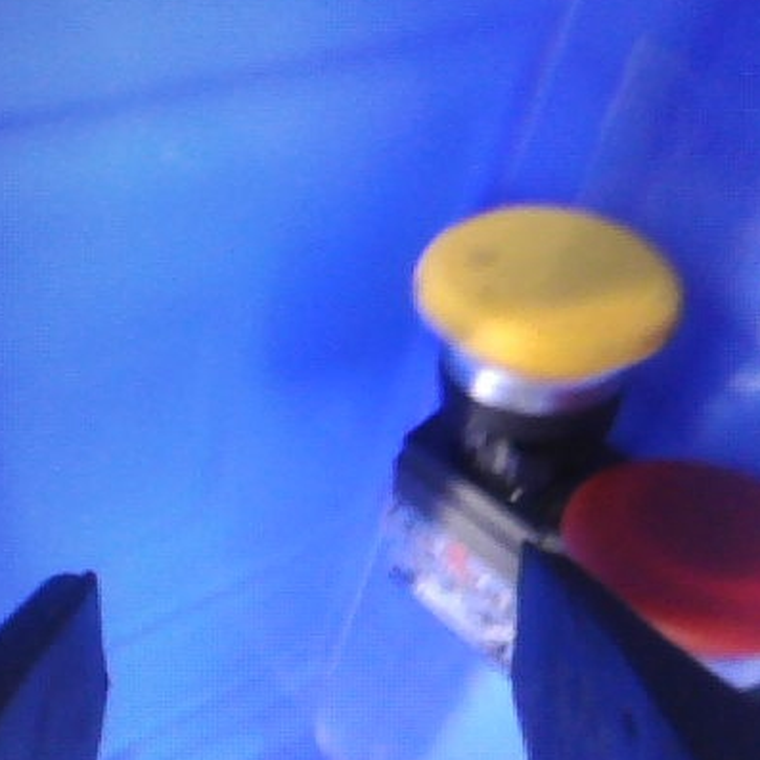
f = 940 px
For a person standing opposite the camera and facing it, which side of the red button near (718, 558) is the yellow button near (548, 293) on from their point of view, right or left?
Right

If someone pokes the left side of the yellow button near (548, 293) from the camera's perspective, does it slide farther or closer with respect to the red button near (718, 558)?
Closer

Suppose the photo is turned upside down. Does the red button near (718, 558) end up nearer the top than the yellow button near (548, 293)?
Yes

If the items were listed from top to bottom as they appear in the image, would the yellow button near (548, 293) come before the red button near (718, 558)?
Yes

